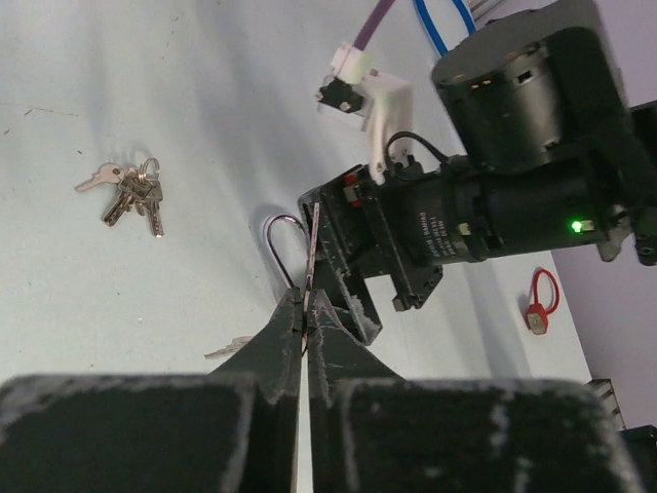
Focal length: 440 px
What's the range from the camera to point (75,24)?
29.9 centimeters.
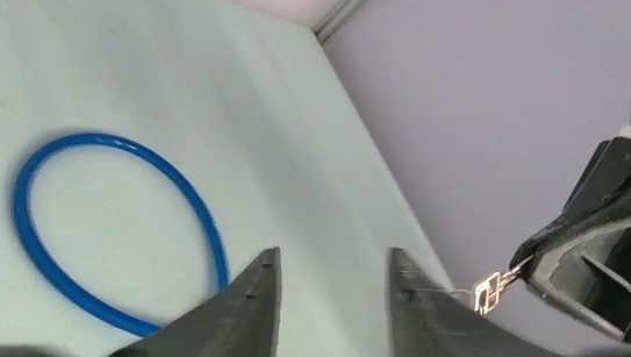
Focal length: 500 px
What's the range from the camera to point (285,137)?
70.0 centimeters.
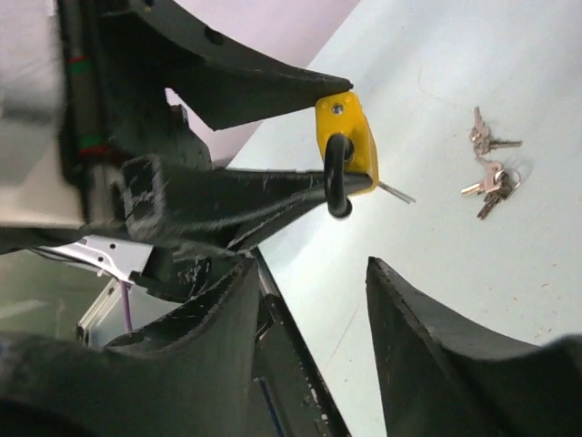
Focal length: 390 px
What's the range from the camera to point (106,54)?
12.0 centimeters.
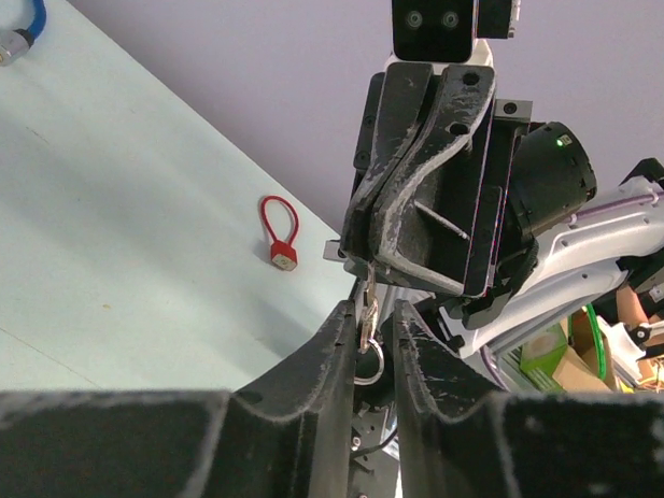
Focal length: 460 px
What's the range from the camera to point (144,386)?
40.8 centimeters.
